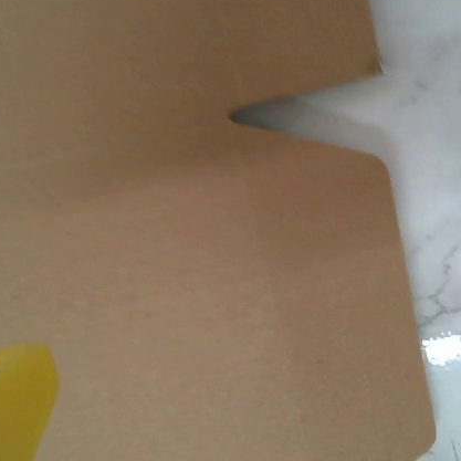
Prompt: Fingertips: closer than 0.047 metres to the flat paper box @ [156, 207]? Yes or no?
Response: no

